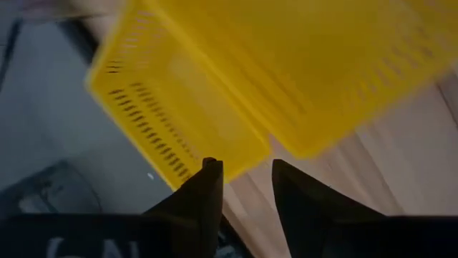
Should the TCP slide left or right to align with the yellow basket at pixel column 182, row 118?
left
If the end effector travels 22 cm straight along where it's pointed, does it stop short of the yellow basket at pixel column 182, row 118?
nope
